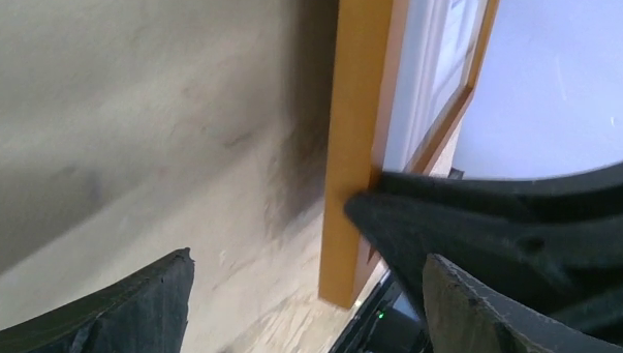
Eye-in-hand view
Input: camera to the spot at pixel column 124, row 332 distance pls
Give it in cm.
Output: 9.7
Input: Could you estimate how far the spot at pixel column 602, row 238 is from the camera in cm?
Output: 13.6
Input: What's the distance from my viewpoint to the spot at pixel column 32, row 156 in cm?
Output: 12.9
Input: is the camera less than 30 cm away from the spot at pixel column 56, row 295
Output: Yes.
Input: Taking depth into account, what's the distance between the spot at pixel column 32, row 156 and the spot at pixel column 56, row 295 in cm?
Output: 5.2
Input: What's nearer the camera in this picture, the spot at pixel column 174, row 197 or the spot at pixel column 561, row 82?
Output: spot at pixel column 174, row 197
